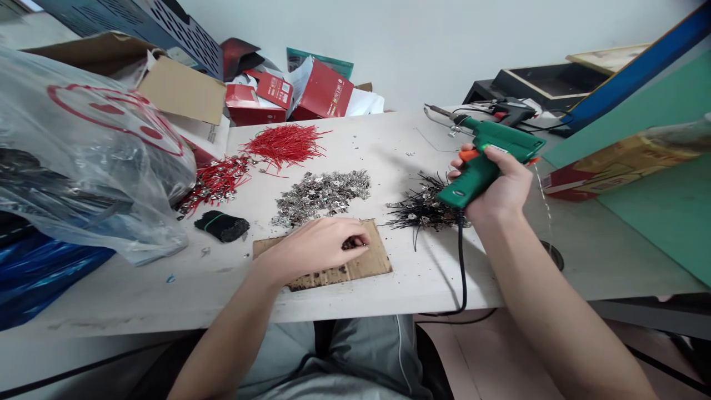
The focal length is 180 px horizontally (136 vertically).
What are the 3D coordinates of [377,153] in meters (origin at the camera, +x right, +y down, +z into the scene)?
(0.052, -0.146, 0.408)

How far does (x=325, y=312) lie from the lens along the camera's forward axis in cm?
24.6

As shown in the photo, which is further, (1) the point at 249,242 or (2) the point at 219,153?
(2) the point at 219,153

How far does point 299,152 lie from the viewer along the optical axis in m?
0.420

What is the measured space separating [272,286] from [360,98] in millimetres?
1125

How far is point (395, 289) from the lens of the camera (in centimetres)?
25.2

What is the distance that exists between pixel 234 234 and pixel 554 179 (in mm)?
560

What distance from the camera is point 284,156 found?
0.418 m

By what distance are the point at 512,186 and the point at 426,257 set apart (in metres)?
0.169

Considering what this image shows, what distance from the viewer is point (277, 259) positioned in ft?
0.606

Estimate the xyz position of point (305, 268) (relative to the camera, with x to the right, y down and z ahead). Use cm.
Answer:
(-5.4, 9.6, 19.1)

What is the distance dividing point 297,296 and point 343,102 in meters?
1.047

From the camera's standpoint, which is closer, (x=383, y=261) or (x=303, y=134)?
(x=383, y=261)

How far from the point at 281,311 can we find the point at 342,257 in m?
0.146

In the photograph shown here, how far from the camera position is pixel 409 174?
366 millimetres

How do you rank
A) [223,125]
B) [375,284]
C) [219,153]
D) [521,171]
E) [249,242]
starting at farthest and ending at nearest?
1. [223,125]
2. [219,153]
3. [249,242]
4. [375,284]
5. [521,171]

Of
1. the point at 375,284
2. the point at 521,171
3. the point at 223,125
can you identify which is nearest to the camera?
the point at 521,171

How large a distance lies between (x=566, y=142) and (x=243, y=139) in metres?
0.711

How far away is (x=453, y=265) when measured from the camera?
26.3 centimetres

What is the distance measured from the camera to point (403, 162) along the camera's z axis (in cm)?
38.7

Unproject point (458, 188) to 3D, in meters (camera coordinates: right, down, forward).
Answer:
(0.140, -0.023, 0.242)

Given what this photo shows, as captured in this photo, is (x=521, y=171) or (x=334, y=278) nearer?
(x=521, y=171)

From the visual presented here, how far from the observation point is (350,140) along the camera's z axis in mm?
440
